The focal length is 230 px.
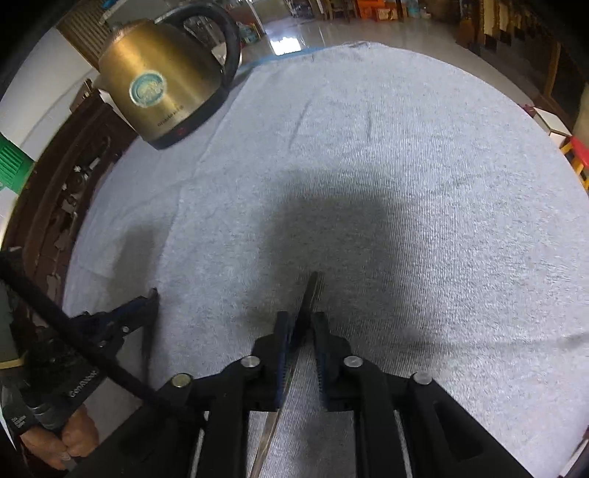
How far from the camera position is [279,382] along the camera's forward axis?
0.07 m

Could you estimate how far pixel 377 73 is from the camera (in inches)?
7.56

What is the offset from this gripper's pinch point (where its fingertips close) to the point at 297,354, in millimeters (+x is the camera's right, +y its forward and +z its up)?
(-2, -4, -20)

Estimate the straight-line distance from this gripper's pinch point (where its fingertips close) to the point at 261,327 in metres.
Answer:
0.03

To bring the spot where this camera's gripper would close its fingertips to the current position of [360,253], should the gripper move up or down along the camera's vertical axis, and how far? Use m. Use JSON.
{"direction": "up", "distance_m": 0.040}

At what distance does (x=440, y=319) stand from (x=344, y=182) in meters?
0.11

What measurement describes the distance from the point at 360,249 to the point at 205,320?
0.12 meters

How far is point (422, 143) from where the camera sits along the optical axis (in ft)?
0.48

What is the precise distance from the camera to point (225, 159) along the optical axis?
0.20 metres

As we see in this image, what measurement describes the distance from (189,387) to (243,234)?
0.12 m

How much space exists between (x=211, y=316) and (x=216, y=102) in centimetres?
29.2

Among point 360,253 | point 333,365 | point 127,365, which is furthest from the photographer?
point 127,365

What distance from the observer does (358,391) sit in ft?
0.22

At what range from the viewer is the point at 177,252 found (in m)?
0.18

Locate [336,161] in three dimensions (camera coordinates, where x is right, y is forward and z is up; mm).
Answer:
(29, 162, 75)

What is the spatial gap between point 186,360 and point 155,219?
15.4 centimetres

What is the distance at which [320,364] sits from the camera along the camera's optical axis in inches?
3.20

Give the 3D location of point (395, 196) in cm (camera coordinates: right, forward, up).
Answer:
(6.5, 13.9, 4.2)

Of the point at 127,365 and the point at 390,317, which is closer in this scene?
the point at 390,317

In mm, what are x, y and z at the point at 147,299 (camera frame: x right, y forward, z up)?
(-135, 167, -36)

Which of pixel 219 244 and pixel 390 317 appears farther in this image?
pixel 219 244

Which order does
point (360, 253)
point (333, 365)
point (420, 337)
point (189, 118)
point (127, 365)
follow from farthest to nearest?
point (189, 118) > point (127, 365) > point (360, 253) > point (420, 337) > point (333, 365)

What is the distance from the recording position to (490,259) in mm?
106

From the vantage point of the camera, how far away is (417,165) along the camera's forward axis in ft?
0.46

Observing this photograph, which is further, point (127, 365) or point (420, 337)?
point (127, 365)

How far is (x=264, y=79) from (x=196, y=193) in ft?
0.69

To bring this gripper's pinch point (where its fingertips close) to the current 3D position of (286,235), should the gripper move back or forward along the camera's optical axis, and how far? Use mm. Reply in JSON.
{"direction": "forward", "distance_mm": 24}
